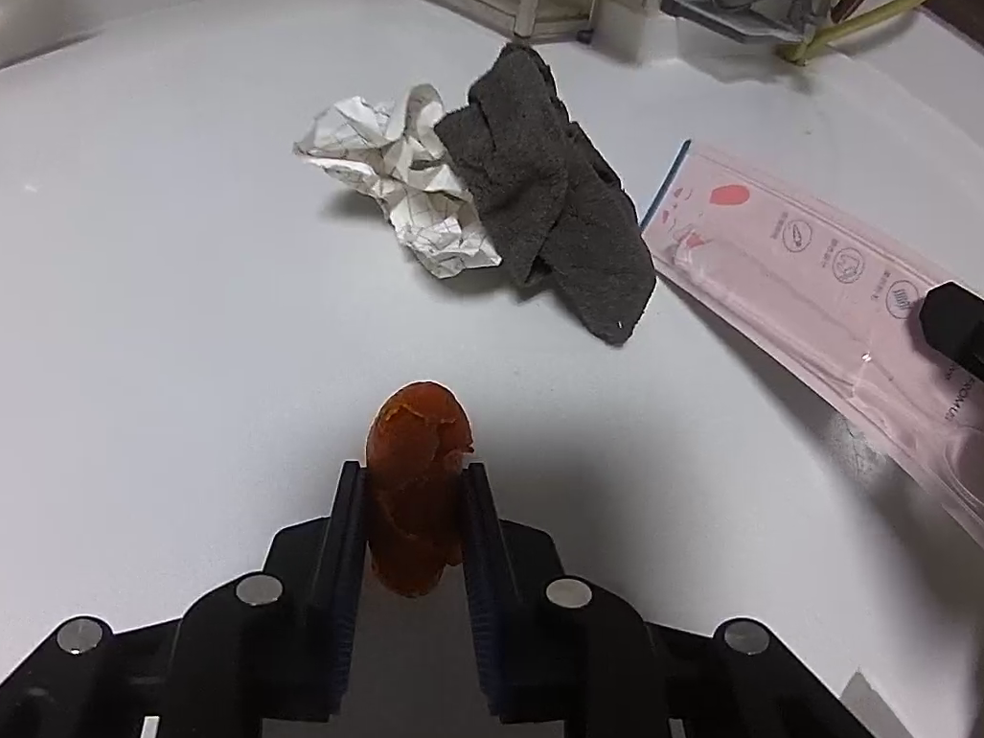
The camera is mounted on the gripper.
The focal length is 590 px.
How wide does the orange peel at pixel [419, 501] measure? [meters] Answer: 0.018 meters
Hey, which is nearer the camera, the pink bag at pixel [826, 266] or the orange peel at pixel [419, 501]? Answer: the orange peel
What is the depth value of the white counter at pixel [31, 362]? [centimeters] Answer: 16.6 centimeters
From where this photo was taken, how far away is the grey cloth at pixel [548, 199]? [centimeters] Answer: 16.5 centimeters
